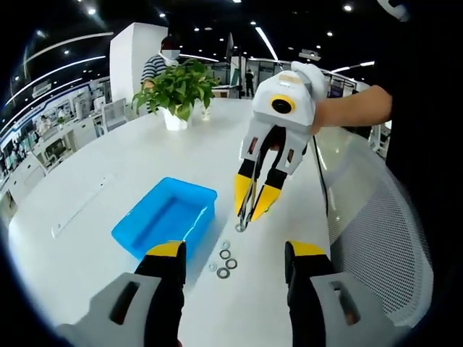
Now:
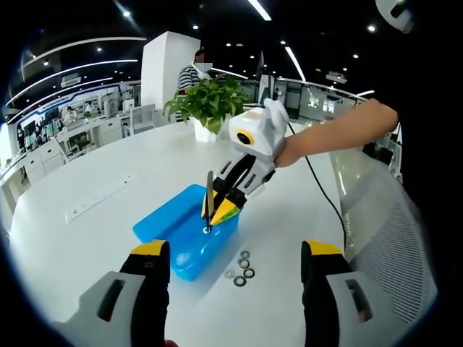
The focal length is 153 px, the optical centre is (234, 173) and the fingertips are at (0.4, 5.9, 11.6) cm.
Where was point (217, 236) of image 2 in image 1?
[195, 228]
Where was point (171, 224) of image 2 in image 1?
[150, 221]
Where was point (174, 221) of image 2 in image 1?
[152, 218]
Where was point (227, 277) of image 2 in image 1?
[210, 269]
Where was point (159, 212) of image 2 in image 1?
[135, 211]
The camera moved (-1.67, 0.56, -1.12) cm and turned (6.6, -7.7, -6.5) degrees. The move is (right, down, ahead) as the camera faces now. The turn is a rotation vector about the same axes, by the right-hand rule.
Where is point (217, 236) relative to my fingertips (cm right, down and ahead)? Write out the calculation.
Same point in image 1: (195, 228)
Lens distortion: too large to triangulate
Depth ≈ 21.4 cm
Right of the camera ≈ -2.5 cm
Down from the camera ≈ 9.4 cm
From the fingertips = (right, down, depth) − fingertips = (-2.5, 9.4, 21.4) − (0.4, 5.9, 11.6) = (-2.9, 3.5, 9.8) cm
Would closing now pinch that exact spot? no
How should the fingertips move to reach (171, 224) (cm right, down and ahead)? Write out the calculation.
Same point in image 1: (150, 221)
Lens distortion: too large to triangulate
Depth ≈ 26.8 cm
Right of the camera ≈ -12.1 cm
Down from the camera ≈ 9.8 cm
From the fingertips = (right, down, depth) − fingertips = (-12.1, 9.8, 26.8) − (0.4, 5.9, 11.6) = (-12.5, 3.9, 15.2) cm
Would closing now pinch that exact spot? no
